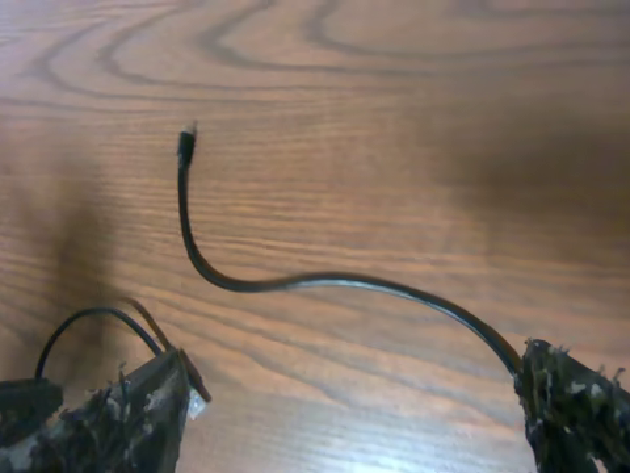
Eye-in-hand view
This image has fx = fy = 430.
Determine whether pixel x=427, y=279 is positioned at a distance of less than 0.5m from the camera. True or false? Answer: true
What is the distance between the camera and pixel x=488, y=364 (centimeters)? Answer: 21.0cm
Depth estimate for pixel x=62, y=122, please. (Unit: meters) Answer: 0.389m
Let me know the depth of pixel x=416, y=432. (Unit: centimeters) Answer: 21.7cm
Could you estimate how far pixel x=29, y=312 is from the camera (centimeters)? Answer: 35.3cm
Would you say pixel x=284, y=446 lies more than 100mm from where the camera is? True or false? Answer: true
